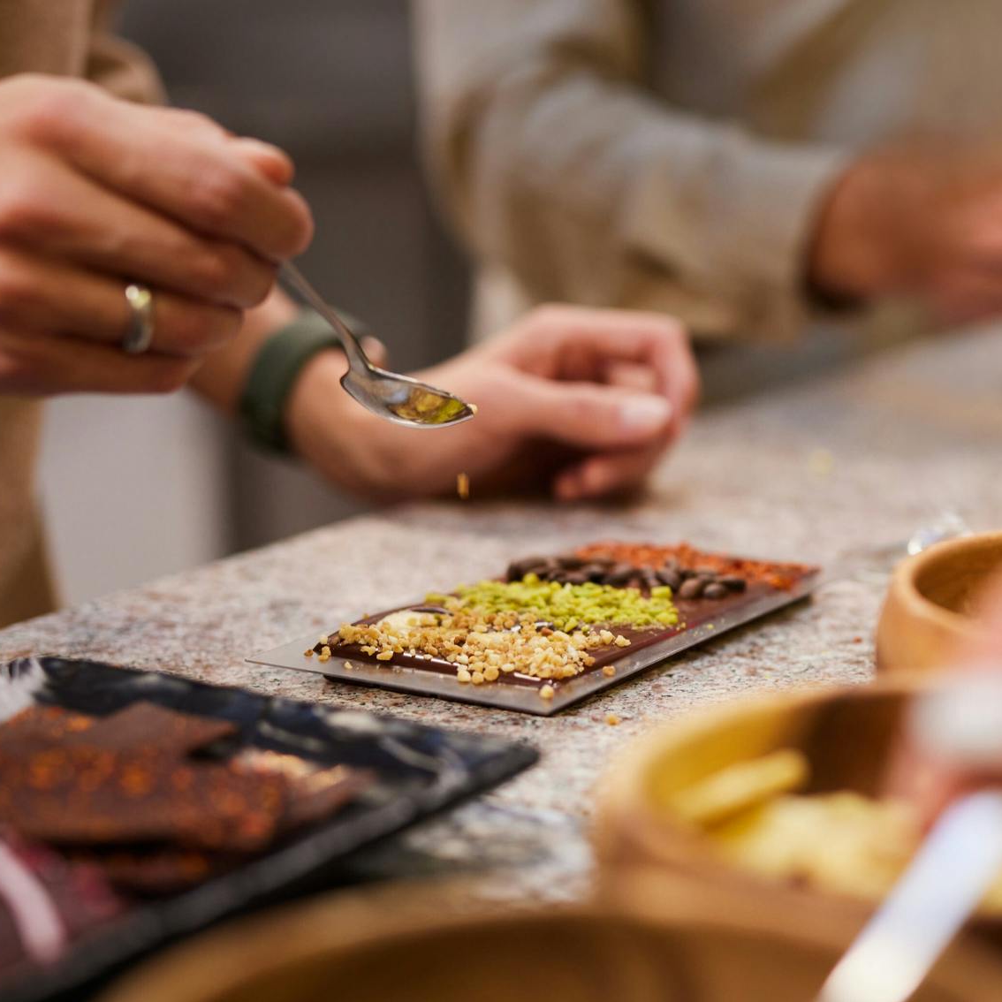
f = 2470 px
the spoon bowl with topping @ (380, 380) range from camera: 0.78 m
